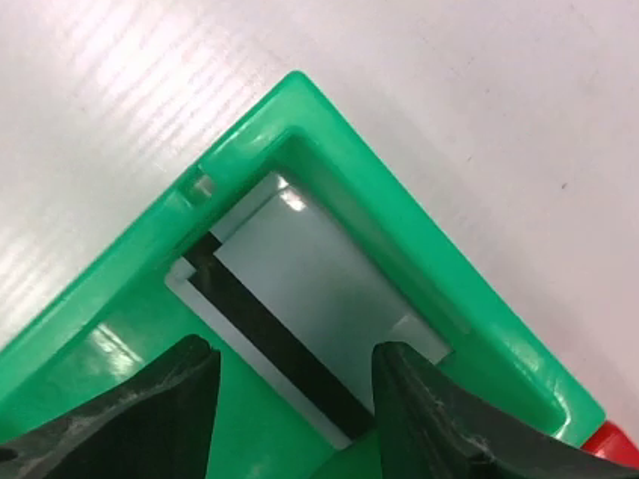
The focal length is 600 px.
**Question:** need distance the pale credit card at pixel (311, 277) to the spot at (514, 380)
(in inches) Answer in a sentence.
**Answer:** The straight-line distance between the pale credit card at pixel (311, 277) and the spot at (514, 380) is 3.0 in.

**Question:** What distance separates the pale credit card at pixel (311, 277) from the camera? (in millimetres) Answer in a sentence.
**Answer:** The pale credit card at pixel (311, 277) appears at a camera distance of 203 mm.

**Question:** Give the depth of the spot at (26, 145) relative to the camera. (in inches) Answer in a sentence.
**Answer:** The camera sees the spot at (26, 145) at a depth of 7.5 in.

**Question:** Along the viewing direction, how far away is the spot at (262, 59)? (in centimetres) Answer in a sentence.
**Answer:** The spot at (262, 59) appears at a camera distance of 20.2 cm.

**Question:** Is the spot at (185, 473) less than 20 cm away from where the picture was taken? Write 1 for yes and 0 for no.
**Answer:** 1

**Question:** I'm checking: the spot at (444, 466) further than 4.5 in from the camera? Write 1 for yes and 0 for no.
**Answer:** 0

